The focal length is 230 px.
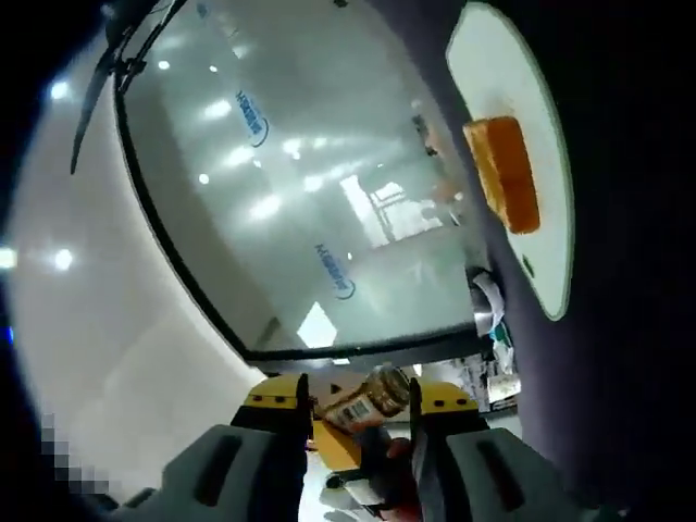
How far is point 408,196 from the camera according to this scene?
0.641m

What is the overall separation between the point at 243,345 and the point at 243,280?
60.2cm

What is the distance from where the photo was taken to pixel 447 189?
60.4 cm

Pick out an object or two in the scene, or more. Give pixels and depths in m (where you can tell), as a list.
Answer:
- dark table [636, 392]
- white plate [549, 261]: 0.158 m

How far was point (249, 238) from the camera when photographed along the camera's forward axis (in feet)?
2.798

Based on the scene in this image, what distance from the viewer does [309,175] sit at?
2.205 feet

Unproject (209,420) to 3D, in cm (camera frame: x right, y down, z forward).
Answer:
(-106.2, 107.4, 108.0)

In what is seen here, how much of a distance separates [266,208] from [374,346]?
2.370ft

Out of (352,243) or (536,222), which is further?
(352,243)

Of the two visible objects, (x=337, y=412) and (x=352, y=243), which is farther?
(x=352, y=243)

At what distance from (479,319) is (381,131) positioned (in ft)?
1.840

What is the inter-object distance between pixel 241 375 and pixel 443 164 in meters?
1.746

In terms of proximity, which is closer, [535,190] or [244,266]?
[535,190]

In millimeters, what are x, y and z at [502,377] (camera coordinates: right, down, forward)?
(342, 266, 430)

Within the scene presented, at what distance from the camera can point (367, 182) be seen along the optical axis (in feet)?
2.120

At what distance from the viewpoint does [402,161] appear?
0.593m

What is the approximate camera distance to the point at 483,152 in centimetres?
16.6

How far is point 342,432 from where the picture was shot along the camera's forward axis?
5.36 inches
